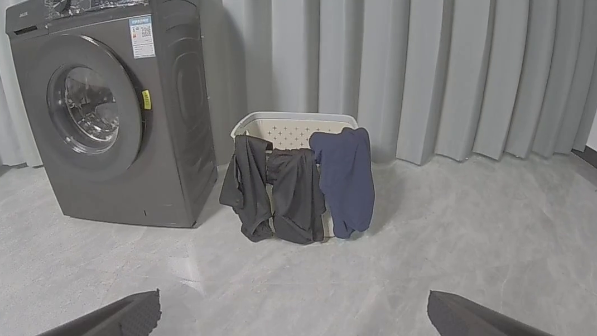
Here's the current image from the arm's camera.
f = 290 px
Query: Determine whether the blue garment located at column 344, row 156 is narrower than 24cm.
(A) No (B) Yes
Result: B
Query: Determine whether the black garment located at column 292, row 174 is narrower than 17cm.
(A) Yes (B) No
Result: B
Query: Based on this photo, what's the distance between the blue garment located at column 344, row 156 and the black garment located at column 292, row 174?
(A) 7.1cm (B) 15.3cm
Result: B
